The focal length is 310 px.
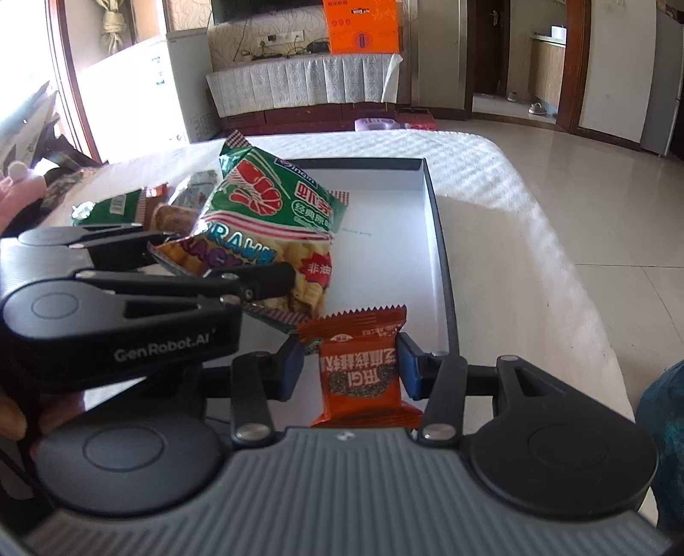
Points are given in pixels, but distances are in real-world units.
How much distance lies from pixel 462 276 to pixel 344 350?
0.16 metres

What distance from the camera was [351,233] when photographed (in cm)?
29.6

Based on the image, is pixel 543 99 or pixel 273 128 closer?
pixel 273 128

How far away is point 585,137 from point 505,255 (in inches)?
104.52

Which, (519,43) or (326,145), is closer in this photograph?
(326,145)

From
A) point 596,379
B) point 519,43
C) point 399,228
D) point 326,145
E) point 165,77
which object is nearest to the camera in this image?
point 596,379

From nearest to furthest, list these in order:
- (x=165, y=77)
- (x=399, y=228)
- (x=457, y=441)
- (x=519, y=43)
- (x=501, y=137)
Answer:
(x=457, y=441), (x=399, y=228), (x=165, y=77), (x=501, y=137), (x=519, y=43)

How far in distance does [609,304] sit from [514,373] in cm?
104.2

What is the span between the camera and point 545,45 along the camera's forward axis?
204.1 centimetres

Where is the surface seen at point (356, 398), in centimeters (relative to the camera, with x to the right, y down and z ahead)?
(0.4, 5.1, 11.5)

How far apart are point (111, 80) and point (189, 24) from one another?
74.6cm

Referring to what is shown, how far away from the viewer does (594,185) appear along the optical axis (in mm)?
1317

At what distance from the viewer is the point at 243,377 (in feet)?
0.26

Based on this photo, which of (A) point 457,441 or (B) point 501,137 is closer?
(A) point 457,441

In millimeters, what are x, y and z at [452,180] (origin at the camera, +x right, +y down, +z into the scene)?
(133, -106, 377)

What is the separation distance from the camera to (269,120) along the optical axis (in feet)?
6.03

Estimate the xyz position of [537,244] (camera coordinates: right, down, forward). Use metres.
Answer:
(0.185, -0.019, 0.269)

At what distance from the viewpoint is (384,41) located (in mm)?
1437

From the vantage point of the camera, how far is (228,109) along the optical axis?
1.80 metres

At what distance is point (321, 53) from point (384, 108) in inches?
20.83

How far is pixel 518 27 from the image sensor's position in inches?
86.06

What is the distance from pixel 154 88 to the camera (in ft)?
4.89

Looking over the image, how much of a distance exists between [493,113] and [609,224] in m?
1.42
